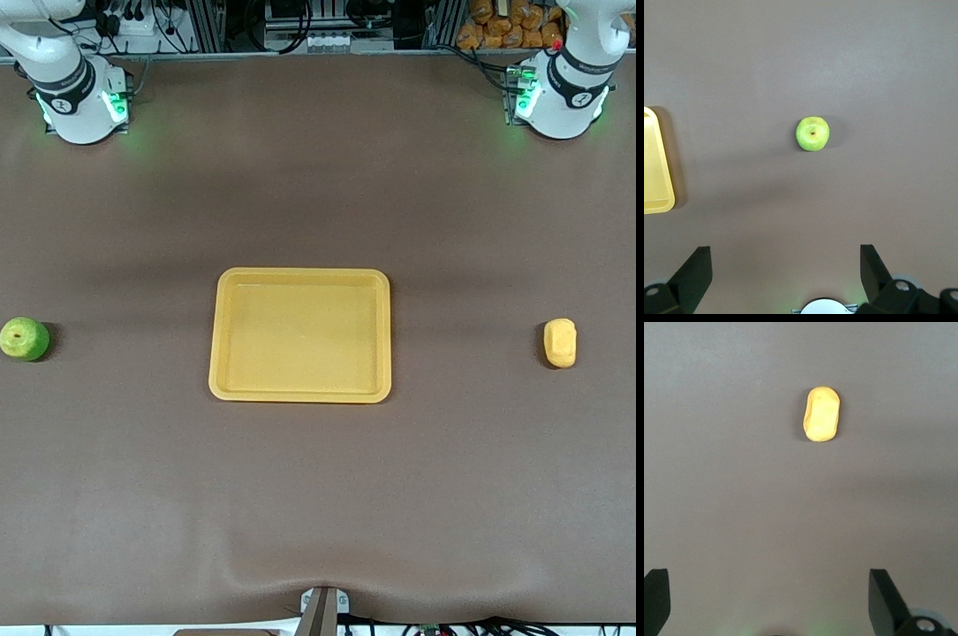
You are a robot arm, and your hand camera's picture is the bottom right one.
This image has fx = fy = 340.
The real width of the potato at 821,415 is roughly 5.8 cm.
The longest measurement of the potato at 821,415 is around 9.3 cm.
